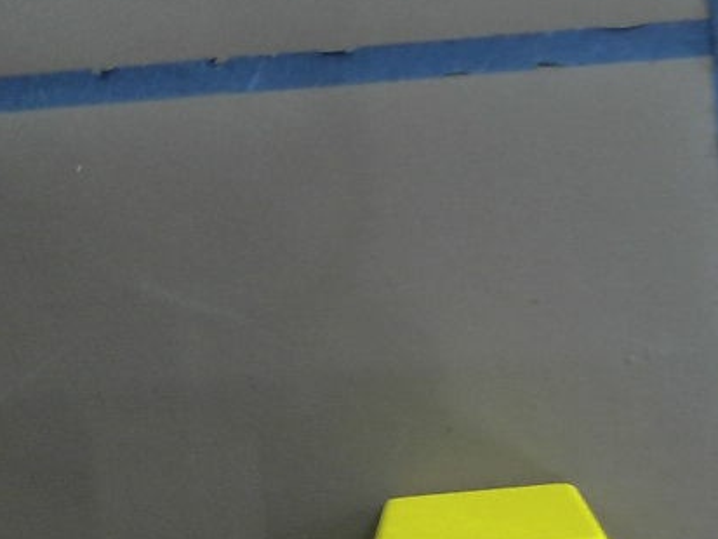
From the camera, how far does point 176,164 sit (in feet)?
0.718

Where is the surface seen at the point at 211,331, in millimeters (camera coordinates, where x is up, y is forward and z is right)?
(-16, 217, -39)

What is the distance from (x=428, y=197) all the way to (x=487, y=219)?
17 mm

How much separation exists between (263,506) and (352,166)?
9.3 centimetres

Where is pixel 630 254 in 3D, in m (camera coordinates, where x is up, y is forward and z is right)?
(0.004, 0.207, 0.071)

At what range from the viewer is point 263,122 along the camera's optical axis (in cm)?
21.7

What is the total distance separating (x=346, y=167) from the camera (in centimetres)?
21.5

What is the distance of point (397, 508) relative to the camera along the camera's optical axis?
0.199 metres

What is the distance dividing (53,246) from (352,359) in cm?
8.5

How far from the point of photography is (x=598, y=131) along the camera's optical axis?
20.9 centimetres

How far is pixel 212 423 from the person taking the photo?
216 millimetres

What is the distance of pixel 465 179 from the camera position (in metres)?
0.212

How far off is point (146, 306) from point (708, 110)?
15.6 cm

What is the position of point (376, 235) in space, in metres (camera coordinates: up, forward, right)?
(0.009, 0.213, 0.005)

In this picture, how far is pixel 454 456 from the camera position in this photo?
0.687 ft

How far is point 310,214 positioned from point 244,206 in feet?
0.058

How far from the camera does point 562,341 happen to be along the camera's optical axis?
208 millimetres

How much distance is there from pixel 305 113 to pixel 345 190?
0.023 metres
